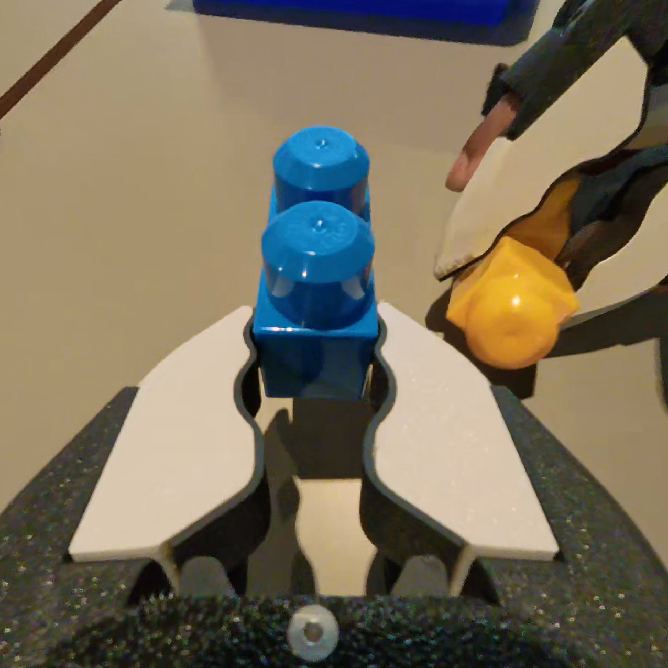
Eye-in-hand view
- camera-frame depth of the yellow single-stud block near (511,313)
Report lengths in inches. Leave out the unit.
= 5.2
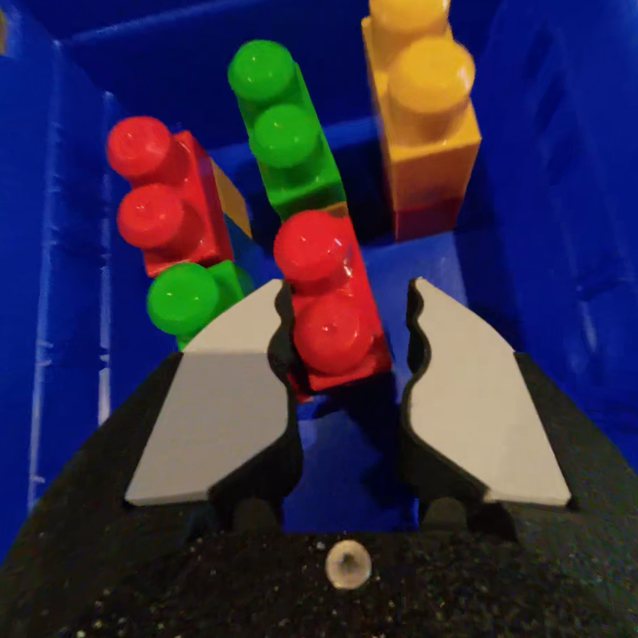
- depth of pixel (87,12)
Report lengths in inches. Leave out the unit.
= 6.3
